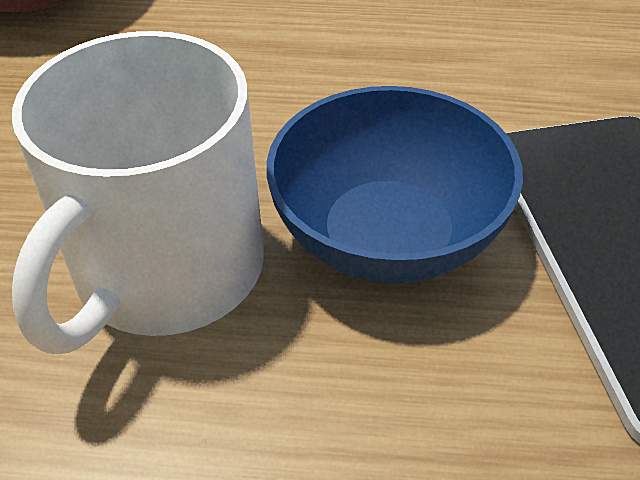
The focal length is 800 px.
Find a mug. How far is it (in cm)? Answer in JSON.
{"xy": [144, 219], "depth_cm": 25.4}
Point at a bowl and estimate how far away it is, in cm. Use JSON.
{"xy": [393, 182], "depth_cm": 34.8}
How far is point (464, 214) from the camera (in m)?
0.329
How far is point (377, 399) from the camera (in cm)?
28.1
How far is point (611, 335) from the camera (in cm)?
28.7
